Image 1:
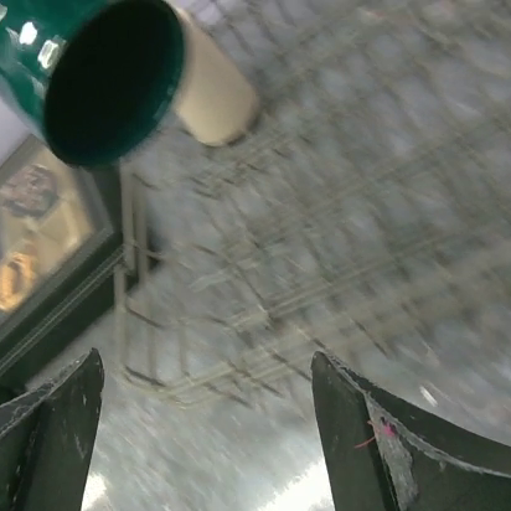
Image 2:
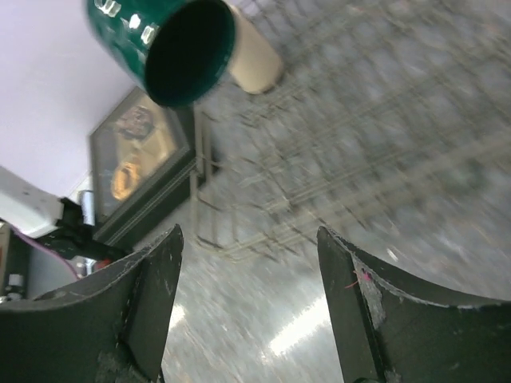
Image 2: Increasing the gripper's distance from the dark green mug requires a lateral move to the right.
